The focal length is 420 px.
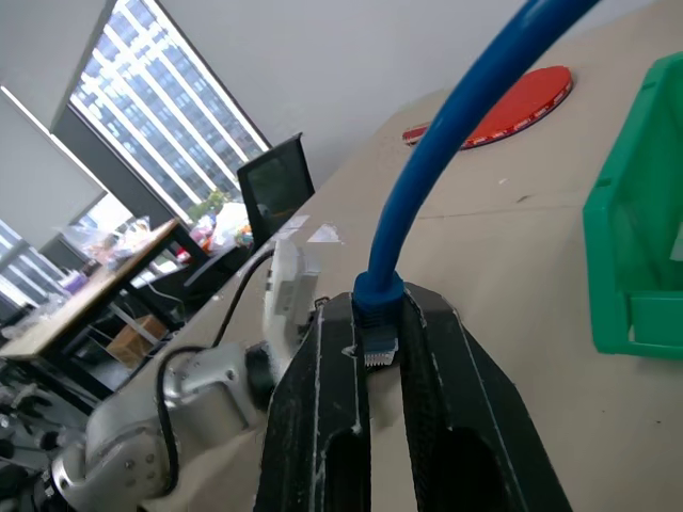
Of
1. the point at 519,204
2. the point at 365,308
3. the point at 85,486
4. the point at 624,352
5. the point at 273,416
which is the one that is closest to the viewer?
the point at 273,416

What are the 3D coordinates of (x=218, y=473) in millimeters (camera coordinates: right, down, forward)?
(-92, 170, 326)

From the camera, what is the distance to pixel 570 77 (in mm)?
454

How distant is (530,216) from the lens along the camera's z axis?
1.068ft

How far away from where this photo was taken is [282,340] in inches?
10.31

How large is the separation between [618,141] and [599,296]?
3.44 inches

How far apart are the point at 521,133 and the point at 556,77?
9.4 centimetres

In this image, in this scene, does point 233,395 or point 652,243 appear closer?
point 652,243

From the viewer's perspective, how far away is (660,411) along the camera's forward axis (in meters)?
0.17

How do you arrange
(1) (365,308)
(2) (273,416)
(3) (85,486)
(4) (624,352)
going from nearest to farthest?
(2) (273,416), (1) (365,308), (4) (624,352), (3) (85,486)

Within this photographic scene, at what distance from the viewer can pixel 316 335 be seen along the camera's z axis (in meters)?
0.07

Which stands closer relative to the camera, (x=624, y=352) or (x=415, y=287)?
(x=415, y=287)

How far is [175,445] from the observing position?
266mm

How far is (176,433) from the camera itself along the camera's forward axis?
0.27 metres

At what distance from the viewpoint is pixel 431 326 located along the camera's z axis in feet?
0.25

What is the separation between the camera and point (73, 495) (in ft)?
0.81

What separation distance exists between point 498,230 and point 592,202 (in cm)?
15.1

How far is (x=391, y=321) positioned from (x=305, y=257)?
18.2cm

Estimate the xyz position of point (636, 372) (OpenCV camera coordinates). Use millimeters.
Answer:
(135, 53, 188)

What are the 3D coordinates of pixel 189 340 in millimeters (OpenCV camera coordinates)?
(-196, 113, 560)

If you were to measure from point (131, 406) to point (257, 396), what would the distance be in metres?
0.08

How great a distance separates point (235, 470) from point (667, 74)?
1.245 feet

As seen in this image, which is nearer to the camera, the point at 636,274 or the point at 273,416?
the point at 273,416
